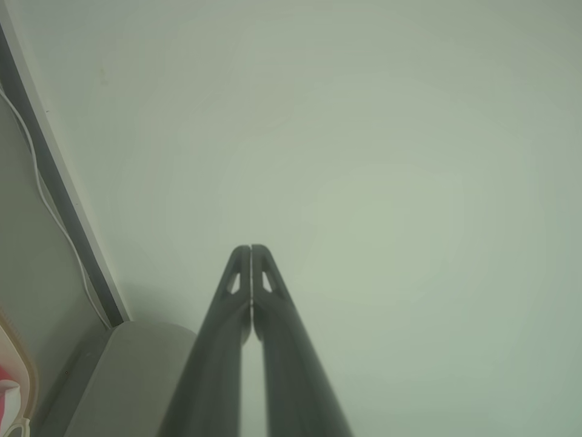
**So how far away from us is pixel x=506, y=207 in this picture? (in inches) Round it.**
29 in

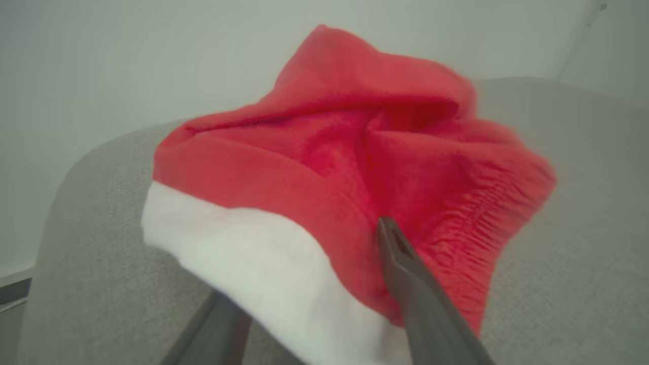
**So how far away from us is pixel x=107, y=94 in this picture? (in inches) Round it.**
14 in

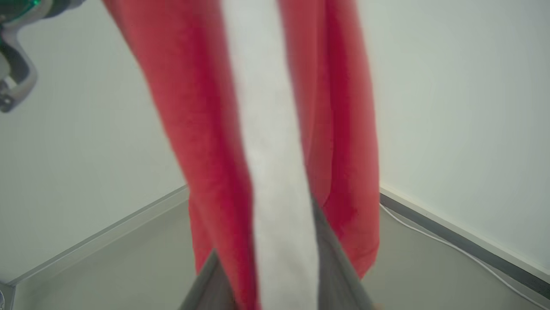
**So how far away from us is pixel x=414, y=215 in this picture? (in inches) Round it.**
20 in

